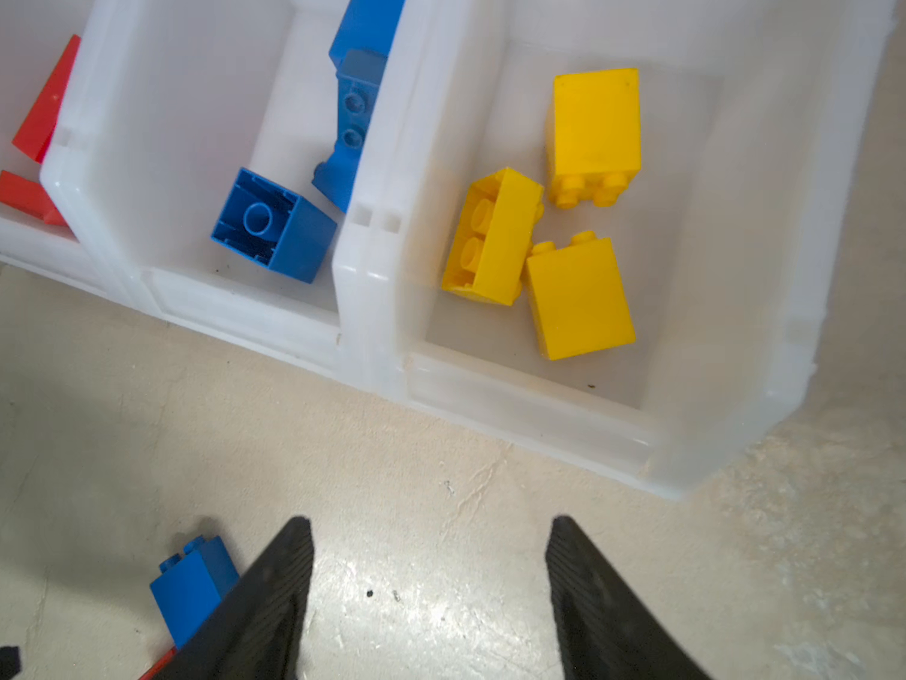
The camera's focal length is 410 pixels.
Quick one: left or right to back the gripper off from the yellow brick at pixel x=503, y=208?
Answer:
left
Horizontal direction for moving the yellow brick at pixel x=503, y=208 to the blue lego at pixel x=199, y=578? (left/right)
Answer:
left
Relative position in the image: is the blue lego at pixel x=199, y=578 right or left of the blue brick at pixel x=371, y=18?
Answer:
left
